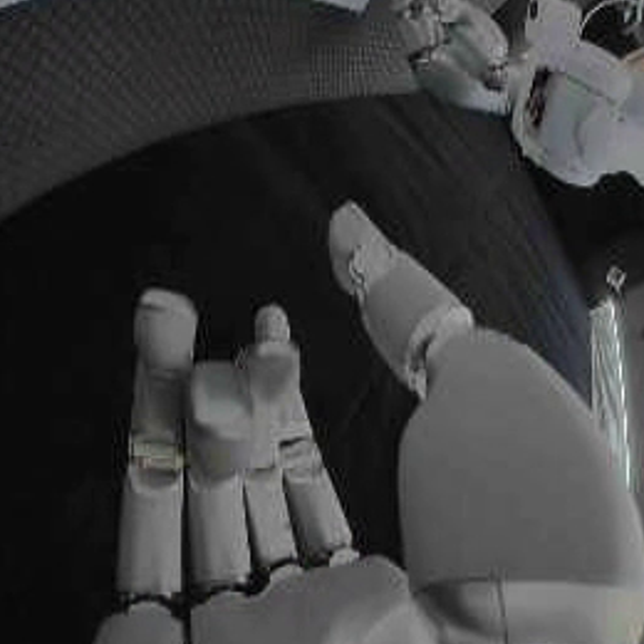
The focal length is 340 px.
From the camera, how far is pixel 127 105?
21.8cm

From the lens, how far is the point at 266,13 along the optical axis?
0.247m

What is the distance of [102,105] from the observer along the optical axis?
198 mm

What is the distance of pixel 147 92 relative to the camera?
225mm

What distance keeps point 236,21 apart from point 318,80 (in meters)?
0.202

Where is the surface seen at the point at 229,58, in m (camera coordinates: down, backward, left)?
(-0.188, -0.263, 0.085)

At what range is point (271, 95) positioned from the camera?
36.6 cm

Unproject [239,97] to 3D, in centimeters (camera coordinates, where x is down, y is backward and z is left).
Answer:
(-19.1, -32.6, 9.0)

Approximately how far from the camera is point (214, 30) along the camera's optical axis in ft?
0.736

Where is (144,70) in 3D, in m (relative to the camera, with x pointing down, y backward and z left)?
(-0.149, -0.206, 0.131)

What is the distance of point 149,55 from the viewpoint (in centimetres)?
19.9

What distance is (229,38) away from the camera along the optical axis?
0.243m

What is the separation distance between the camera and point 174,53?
0.706 ft
